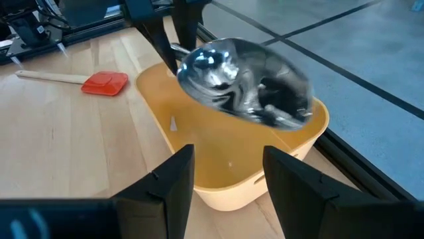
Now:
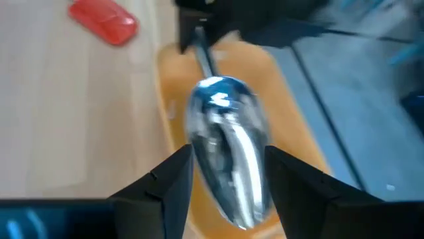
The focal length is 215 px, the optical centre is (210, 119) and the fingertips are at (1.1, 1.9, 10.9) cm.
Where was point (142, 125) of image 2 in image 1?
[144, 137]
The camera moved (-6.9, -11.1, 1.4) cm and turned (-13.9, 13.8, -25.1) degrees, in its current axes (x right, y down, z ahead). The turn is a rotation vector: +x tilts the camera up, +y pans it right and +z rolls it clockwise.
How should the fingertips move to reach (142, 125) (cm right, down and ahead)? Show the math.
Match in image 1: (144, 137)
Lens distortion: small
With the camera's turn undone = (144, 137) rotated by (13.9, -13.8, 25.1) degrees = (91, 38)
Disparity in y = 38 - 125 = -87 px
Pixels from centre = 38 - 119 = -81 px
Depth = (focal length × move down - pixels from centre × move ahead) / disparity = (215 × (-11.1) - (-81) × 1.4) / (-87) = (-2386.5 - (-113.4)) / (-87) = -2273.1 / (-87) = 26.1 cm
Right of the camera = (x - centre x) × depth / focal length = (142 - 210) × 26.1 / 215 = -8.3 cm
Down from the camera = (y - centre y) × depth / focal length = (125 - 119) × 26.1 / 215 = 0.7 cm
From the fingertips = (right, down, depth) - fingertips = (-8.3, 0.7, 26.1) - (1.1, 1.9, 10.9) = (-9.4, -1.2, 15.2) cm
Would the fingertips close on that exact spot? no
